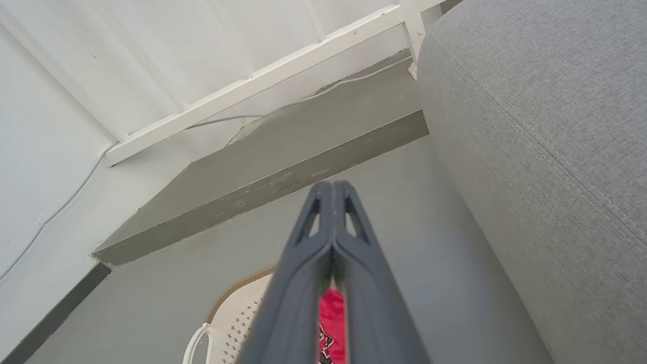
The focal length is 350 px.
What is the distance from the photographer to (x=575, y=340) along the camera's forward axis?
0.261m

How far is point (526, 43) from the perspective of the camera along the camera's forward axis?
32.5cm

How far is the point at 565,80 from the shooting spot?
0.272 meters

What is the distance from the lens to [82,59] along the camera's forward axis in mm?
843

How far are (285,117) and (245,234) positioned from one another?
383 millimetres

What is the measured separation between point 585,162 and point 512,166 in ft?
0.211

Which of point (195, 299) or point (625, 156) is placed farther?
point (195, 299)

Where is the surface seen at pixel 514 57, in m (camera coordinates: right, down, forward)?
(0.182, -0.119, 0.326)

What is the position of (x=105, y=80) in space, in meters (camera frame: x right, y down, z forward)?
(-0.573, -0.267, 0.892)

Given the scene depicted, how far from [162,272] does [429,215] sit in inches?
26.36

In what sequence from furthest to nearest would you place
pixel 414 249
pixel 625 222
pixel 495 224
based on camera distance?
pixel 414 249 > pixel 495 224 > pixel 625 222

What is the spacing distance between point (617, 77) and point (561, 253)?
0.437 ft

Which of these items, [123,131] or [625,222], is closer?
[625,222]

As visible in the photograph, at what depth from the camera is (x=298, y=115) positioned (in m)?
1.017

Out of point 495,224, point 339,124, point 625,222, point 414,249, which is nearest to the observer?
point 625,222

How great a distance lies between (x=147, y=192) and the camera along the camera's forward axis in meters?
1.035

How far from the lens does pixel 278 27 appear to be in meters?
1.005

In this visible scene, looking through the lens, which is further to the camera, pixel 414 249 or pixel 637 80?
pixel 414 249

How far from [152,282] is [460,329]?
2.399 feet

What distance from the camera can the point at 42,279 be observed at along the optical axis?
89.3cm

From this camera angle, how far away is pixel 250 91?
851mm

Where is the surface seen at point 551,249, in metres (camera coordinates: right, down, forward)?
(0.167, 0.050, 0.258)

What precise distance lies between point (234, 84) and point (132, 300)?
59.3cm
